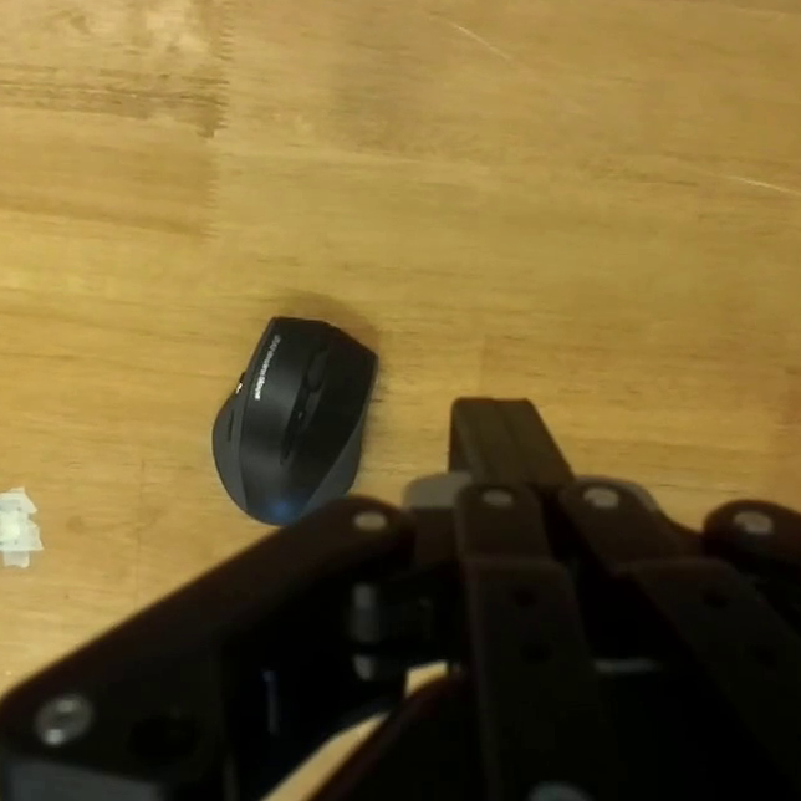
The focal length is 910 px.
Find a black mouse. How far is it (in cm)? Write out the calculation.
Location: (289, 423)
Endpoints: (222, 409), (363, 435)
Apparent size = sqrt((363 - 222)^2 + (435 - 409)^2) = 143 px
Physical size ≈ 6.5 cm
Depth = focal length * physical size / apparent size = 910 * 6.5 / 143 = 41.4 cm
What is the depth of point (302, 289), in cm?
42.5
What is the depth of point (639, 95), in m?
0.40
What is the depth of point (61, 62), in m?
0.40
